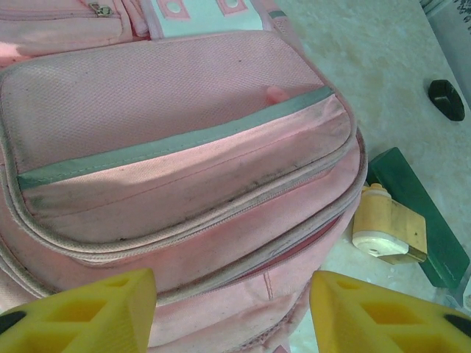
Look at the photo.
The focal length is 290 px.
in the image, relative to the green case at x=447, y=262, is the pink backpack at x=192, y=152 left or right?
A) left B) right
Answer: A
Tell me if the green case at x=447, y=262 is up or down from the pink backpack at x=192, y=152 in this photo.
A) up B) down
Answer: B
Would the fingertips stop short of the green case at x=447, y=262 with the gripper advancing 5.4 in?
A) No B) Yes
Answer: B
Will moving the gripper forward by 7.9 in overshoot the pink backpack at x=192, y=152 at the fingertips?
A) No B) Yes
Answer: B
